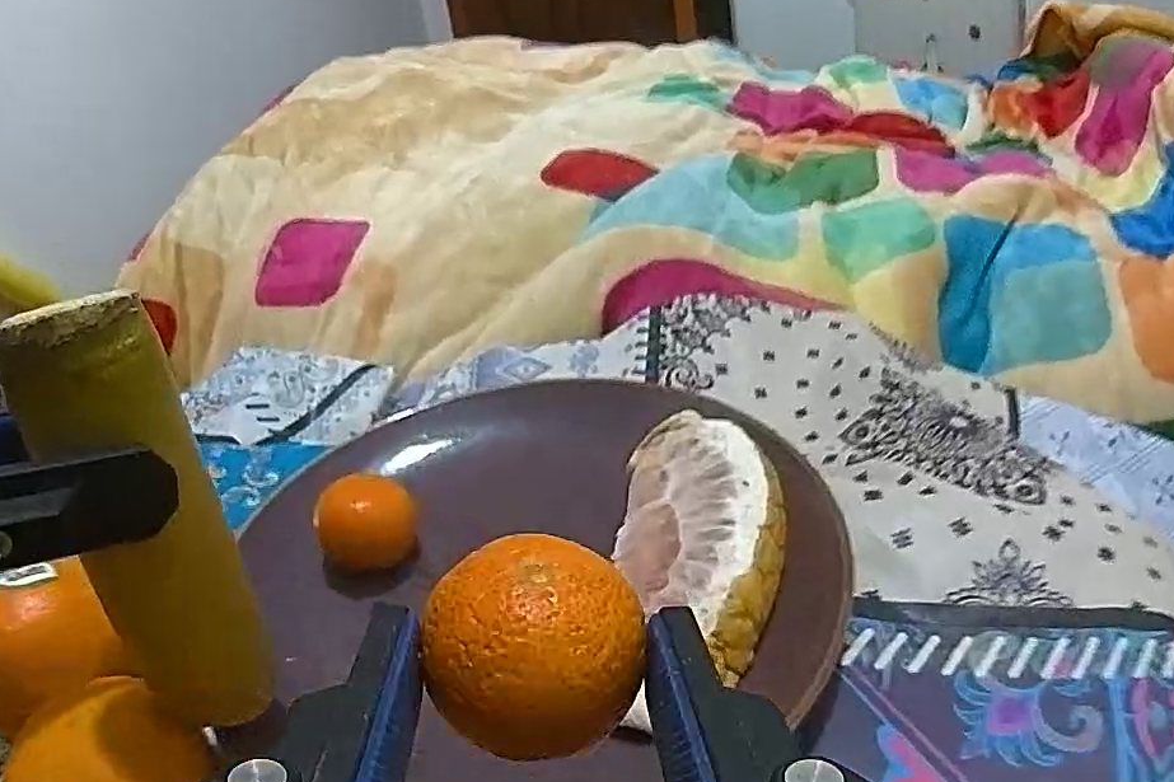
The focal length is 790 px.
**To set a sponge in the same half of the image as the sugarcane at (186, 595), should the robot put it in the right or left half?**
left

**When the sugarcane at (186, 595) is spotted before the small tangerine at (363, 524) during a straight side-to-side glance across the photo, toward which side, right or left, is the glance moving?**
right

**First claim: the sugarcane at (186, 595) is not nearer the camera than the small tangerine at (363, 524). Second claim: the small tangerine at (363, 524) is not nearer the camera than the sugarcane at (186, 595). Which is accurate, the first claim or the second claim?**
the second claim

